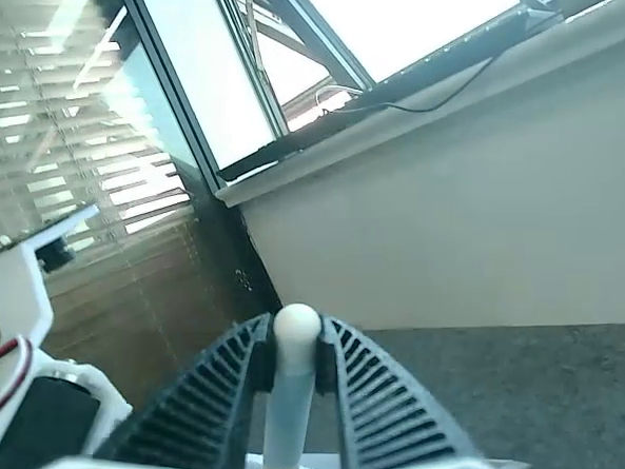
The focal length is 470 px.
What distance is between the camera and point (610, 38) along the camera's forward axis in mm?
315

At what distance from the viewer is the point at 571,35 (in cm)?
32.2

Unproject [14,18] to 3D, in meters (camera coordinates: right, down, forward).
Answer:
(-0.364, -0.264, 0.588)

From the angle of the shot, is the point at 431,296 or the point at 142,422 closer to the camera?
the point at 142,422

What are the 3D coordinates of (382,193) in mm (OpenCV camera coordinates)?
(77, -46, 526)

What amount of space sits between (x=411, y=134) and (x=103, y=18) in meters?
0.47

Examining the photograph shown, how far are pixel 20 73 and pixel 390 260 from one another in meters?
0.50

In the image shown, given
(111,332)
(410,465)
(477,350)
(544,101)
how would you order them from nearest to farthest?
(410,465) < (544,101) < (477,350) < (111,332)

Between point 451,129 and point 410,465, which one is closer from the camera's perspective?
point 410,465

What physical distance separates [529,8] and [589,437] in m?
0.31

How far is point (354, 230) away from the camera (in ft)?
1.90

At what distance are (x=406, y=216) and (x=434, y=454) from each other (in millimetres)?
452

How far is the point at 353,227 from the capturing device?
578mm

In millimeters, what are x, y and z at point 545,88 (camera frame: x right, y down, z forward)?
(186, -117, 376)

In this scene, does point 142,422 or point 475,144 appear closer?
point 142,422

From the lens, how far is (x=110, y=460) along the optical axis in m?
0.08

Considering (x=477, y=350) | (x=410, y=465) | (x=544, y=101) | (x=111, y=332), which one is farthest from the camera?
(x=111, y=332)

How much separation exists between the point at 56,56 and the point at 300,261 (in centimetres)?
41.1

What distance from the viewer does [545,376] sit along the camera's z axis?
40.0 centimetres

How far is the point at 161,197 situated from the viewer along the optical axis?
2.205ft

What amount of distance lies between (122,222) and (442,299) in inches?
16.49

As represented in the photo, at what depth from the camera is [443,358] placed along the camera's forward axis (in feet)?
1.64

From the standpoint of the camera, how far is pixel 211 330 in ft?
2.26
